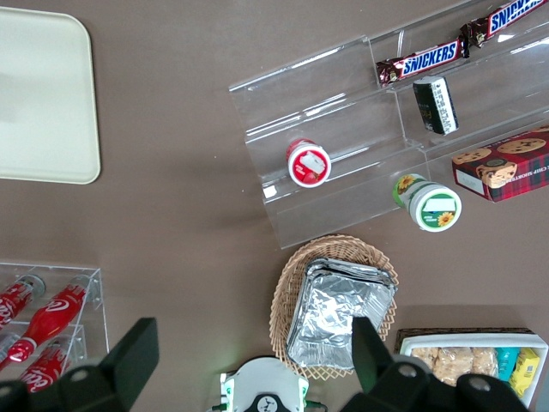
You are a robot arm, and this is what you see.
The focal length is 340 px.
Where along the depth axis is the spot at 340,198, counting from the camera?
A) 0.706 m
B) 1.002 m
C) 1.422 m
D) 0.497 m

D)

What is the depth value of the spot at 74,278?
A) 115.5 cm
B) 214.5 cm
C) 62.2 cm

C)

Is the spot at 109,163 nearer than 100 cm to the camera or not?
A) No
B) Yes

B)

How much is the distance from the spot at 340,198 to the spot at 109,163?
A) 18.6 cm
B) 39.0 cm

B)

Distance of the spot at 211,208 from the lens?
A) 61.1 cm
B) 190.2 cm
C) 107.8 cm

A)

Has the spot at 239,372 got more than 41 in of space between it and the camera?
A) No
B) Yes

A)

